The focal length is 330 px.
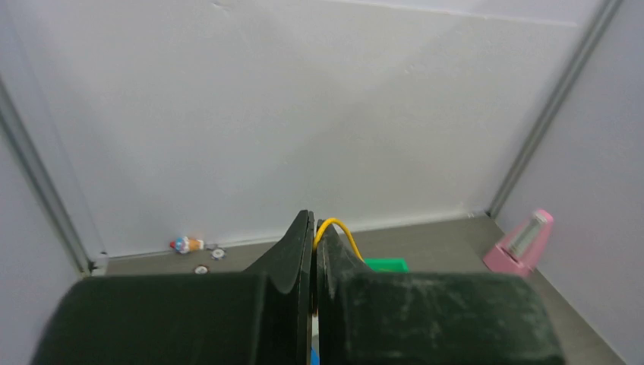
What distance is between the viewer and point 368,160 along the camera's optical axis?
2.743 ft

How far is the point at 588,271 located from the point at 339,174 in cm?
67.9

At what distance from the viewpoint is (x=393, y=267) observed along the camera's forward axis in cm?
77.2

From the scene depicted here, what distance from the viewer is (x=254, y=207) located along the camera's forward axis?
831mm

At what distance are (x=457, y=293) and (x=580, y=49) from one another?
1.025 metres

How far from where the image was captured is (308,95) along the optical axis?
2.249ft

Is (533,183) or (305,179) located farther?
(533,183)

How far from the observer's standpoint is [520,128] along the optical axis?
2.992 feet

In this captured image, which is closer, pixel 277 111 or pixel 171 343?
pixel 171 343

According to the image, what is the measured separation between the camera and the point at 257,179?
78.2 cm

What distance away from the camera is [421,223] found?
3.304ft

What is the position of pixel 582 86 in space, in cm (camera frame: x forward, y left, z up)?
(80.5, -64.5, 24.1)

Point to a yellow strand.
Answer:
[346, 231]

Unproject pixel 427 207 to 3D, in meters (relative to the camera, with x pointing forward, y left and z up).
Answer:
(1.018, -0.328, -0.074)

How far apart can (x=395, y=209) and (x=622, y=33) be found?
2.159ft

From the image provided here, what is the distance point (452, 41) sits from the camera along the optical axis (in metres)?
0.695

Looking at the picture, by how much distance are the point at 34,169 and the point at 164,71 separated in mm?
309

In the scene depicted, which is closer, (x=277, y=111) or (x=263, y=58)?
(x=263, y=58)
